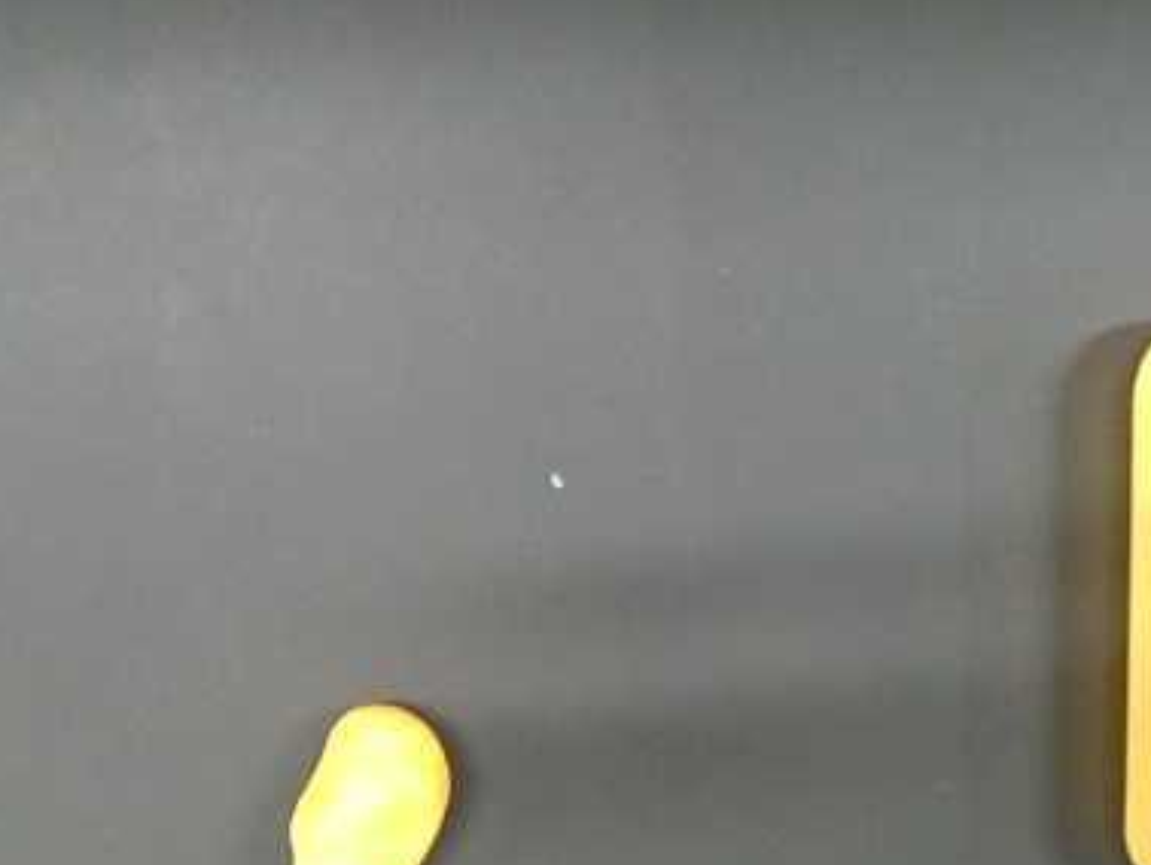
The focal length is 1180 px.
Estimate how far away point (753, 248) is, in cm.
50.0
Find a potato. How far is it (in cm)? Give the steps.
Position in the image: (369, 808)
Edges: (309, 780), (441, 843)
Size in the image = √((441 − 309)² + (843 − 780)²) = 146 px
Real size ≈ 6.4 cm
Depth = focal length × real size / size in the image = 1180 × 6.4 / 146 = 51.7 cm
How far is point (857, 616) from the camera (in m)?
0.528
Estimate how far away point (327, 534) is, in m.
0.525
